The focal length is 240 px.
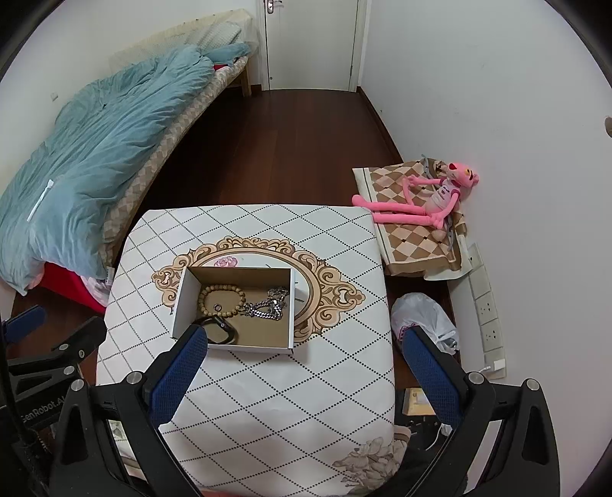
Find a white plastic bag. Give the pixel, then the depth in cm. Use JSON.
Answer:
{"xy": [421, 317], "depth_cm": 68.2}

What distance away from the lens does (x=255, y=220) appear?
47.8 centimetres

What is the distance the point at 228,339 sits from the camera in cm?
35.1

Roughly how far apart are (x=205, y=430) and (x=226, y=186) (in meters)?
1.129

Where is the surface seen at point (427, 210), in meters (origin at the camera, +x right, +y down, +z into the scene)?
(0.437, -0.176, 0.742)

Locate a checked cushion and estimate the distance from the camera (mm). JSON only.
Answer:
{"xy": [413, 237], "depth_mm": 733}

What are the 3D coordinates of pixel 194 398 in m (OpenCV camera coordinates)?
(-0.179, 0.226, 0.303)

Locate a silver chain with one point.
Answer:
(268, 304)

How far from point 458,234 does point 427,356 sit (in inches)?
30.64

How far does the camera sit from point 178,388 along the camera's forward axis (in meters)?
0.074

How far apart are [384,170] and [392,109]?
2.400ft

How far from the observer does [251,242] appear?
17.73 inches

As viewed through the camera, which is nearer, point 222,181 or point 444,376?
point 444,376

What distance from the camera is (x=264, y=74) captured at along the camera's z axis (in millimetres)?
1718

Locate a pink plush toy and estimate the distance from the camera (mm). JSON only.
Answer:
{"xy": [432, 199], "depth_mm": 712}

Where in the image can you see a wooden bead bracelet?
[222, 300]

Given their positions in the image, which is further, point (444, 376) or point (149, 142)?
point (149, 142)

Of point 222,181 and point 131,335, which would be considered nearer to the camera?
point 131,335

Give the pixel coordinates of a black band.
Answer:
(222, 331)

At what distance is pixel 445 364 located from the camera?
0.074 metres

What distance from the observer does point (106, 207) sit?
0.450 meters

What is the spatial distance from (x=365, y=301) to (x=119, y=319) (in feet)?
1.581

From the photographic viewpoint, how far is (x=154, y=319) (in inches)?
14.41
